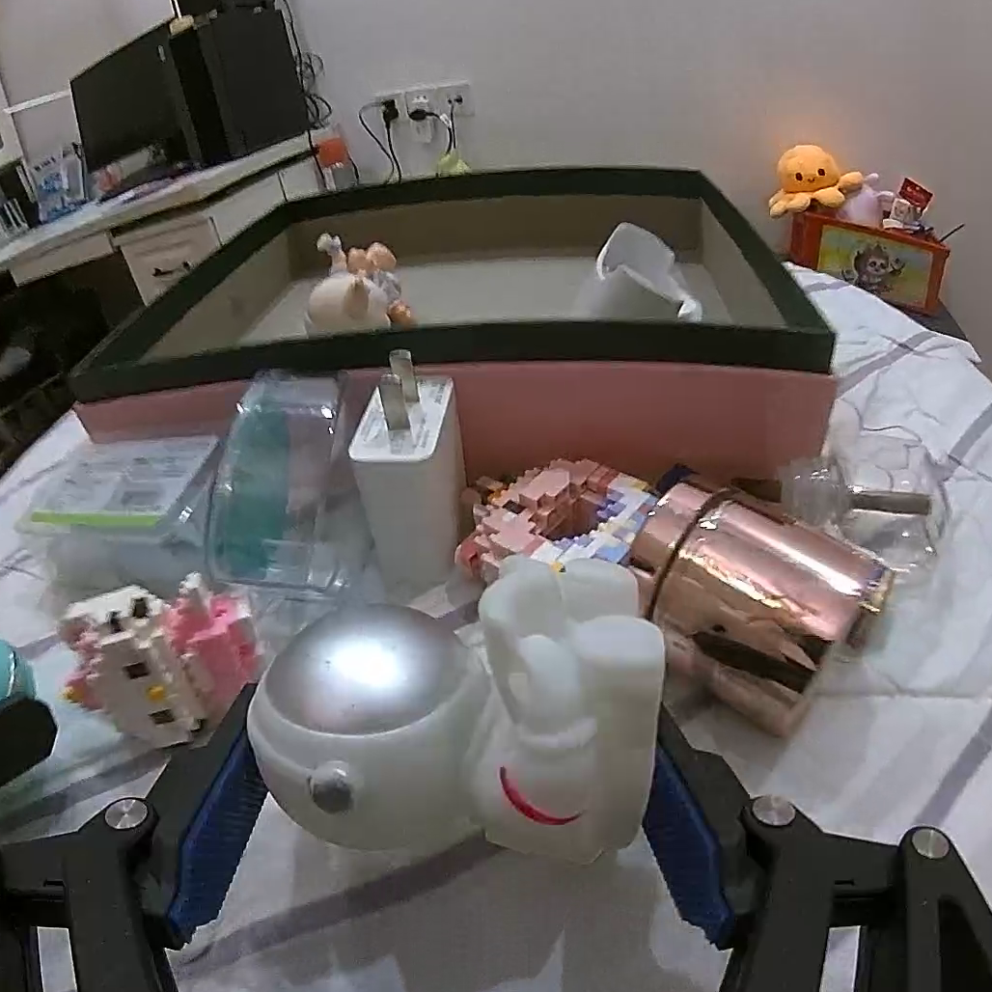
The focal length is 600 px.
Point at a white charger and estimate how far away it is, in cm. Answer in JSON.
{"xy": [405, 452], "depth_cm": 14.7}
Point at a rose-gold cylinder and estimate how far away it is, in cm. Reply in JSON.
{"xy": [748, 591], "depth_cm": 11.0}
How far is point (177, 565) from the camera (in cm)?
17.1
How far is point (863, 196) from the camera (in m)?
0.767
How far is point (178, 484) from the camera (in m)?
0.175
